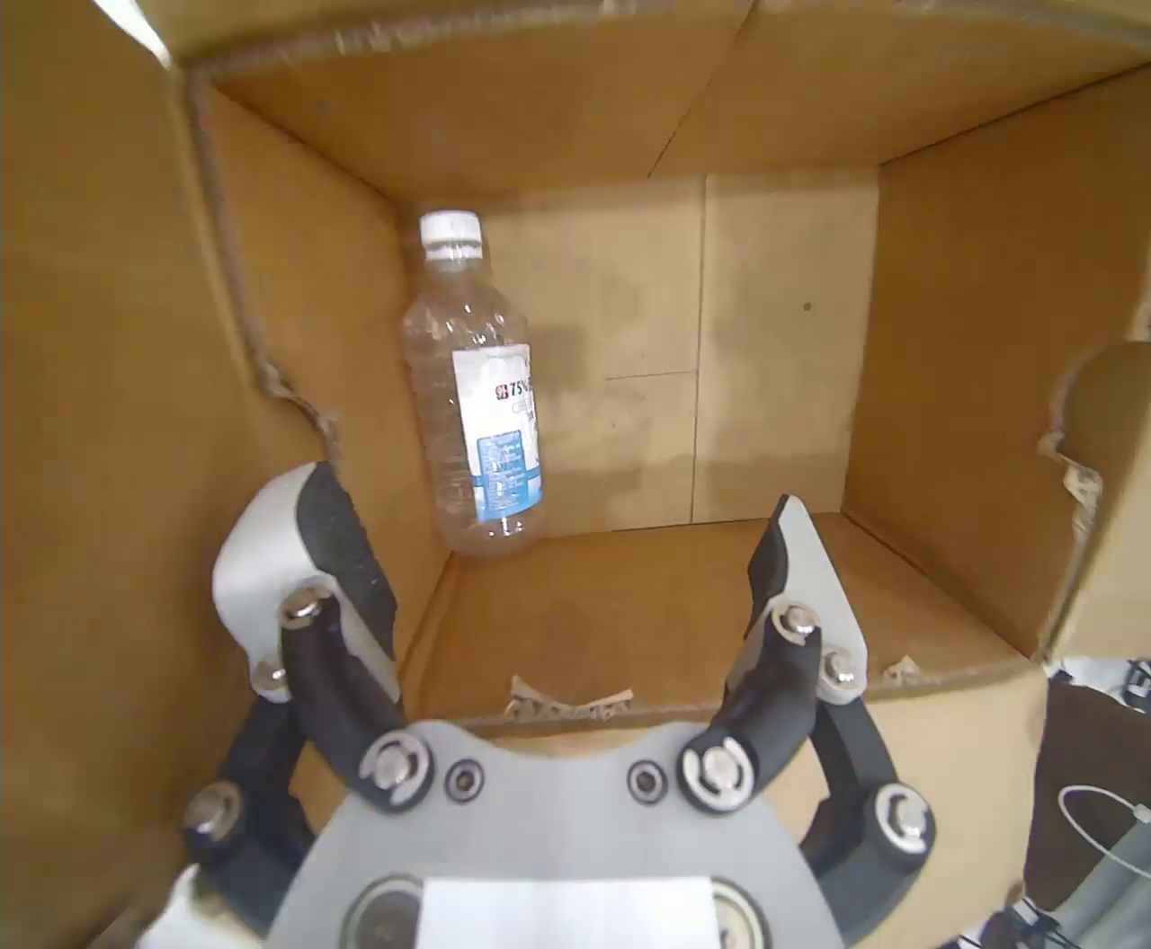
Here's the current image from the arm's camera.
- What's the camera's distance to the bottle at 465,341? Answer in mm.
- about 221 mm
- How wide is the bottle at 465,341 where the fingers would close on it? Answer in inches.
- about 2.5 in
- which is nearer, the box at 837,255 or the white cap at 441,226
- the white cap
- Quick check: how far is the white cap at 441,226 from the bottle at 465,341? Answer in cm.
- about 5.7 cm
